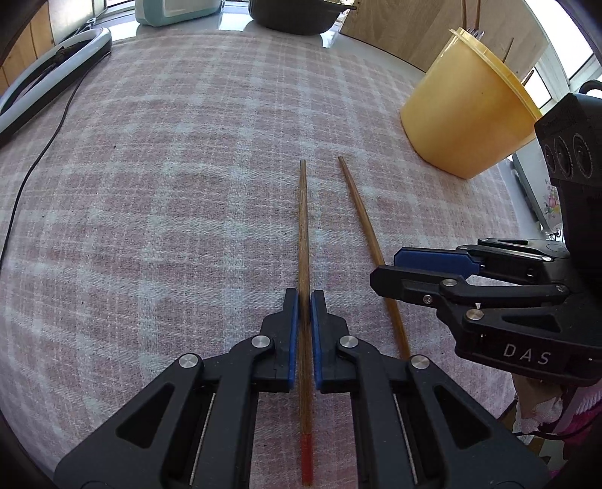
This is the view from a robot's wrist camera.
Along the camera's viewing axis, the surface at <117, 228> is 109 millimetres out.
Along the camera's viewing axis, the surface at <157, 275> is 109 millimetres out.
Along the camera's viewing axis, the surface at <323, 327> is 89 millimetres out.
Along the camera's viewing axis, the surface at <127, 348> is 89 millimetres out.
